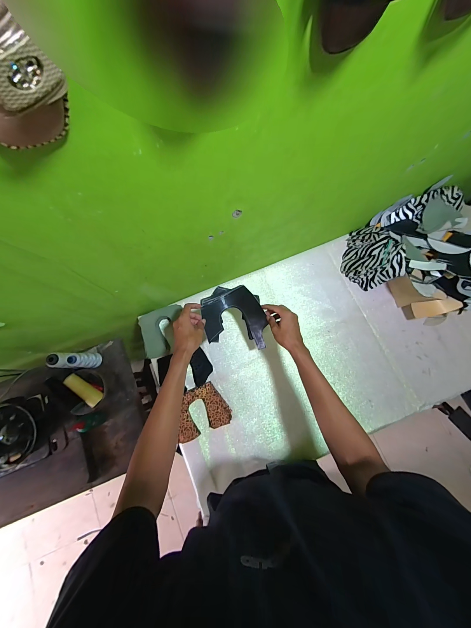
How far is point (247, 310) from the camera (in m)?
0.610
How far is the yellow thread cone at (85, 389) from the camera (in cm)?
65.0
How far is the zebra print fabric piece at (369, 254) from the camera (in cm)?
75.0
